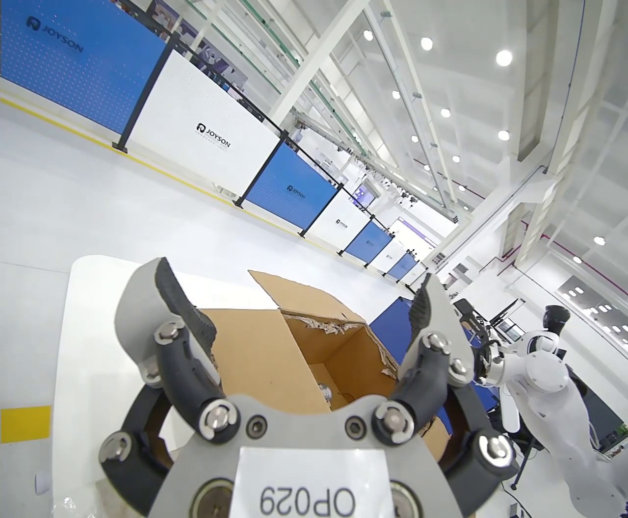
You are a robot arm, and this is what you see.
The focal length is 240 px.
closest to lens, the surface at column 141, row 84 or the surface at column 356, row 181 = the surface at column 141, row 84
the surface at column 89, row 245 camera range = 1.2 m
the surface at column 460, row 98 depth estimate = 5.9 m
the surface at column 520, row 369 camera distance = 0.4 m
